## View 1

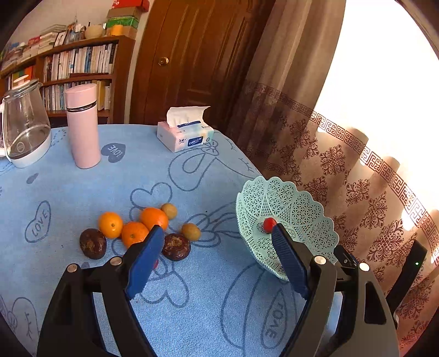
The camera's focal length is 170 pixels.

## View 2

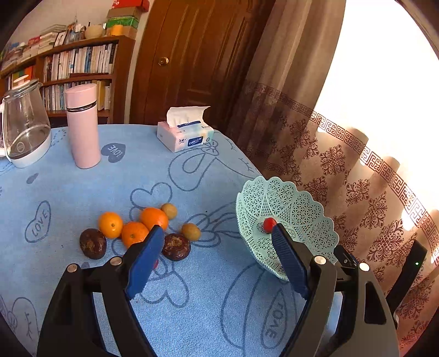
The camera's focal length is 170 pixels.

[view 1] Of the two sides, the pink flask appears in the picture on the left.
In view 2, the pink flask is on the left.
